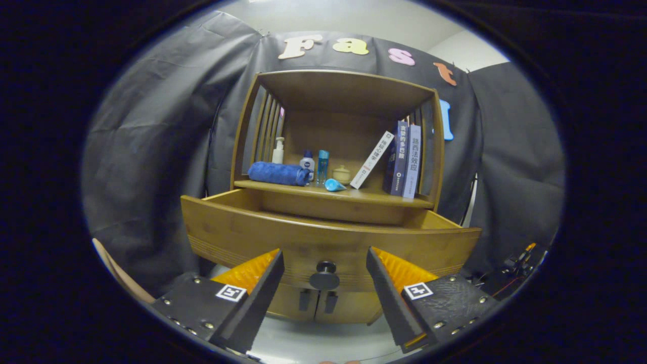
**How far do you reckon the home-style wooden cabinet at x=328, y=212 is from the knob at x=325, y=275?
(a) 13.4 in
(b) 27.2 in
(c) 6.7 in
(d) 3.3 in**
(a) 13.4 in

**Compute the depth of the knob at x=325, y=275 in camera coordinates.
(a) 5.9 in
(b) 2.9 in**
(a) 5.9 in

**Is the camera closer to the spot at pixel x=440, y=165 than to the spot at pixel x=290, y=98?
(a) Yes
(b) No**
(a) Yes

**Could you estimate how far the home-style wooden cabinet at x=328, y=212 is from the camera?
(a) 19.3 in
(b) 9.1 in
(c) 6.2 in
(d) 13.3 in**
(a) 19.3 in

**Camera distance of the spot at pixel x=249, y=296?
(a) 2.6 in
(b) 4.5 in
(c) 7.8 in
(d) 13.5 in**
(a) 2.6 in

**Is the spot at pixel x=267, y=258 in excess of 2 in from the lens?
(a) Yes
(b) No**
(a) Yes

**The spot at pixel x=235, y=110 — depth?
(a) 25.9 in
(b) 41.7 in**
(a) 25.9 in

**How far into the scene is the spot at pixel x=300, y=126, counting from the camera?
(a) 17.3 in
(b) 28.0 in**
(b) 28.0 in

